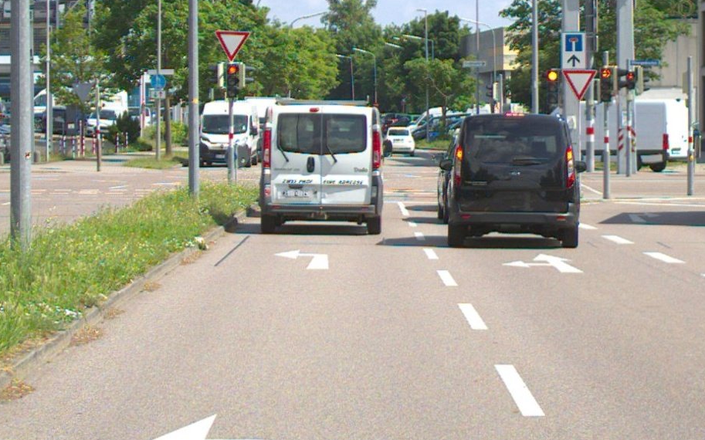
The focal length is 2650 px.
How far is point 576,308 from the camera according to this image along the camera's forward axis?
22.8 meters

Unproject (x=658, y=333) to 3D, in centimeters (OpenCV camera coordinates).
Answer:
(229, 85, 1987)

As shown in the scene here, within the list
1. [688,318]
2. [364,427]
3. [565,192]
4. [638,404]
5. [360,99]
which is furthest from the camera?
[360,99]

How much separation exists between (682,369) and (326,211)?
23.5 metres

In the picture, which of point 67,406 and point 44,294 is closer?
point 67,406

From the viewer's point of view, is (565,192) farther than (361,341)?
Yes

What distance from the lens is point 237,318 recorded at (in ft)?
69.3

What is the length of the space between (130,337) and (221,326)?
1.21 metres

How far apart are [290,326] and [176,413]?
5.97 meters

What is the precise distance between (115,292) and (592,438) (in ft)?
26.2

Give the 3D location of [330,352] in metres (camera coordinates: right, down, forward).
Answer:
(-0.16, 0.90, 18.17)

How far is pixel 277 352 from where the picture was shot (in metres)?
18.1

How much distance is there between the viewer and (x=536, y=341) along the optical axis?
19096mm

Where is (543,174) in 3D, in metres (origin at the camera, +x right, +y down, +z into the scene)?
(2.58, -0.61, 35.75)

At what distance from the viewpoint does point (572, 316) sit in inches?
860

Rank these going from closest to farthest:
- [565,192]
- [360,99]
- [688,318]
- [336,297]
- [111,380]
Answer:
[111,380]
[688,318]
[336,297]
[565,192]
[360,99]

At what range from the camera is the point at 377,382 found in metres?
16.2

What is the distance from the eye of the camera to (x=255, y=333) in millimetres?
19579

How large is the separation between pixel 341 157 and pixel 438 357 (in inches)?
865

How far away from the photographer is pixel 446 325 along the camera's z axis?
20527 mm

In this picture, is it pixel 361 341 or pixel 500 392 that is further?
pixel 361 341

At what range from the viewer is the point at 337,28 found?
62536 millimetres

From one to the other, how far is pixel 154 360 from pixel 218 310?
4599 millimetres
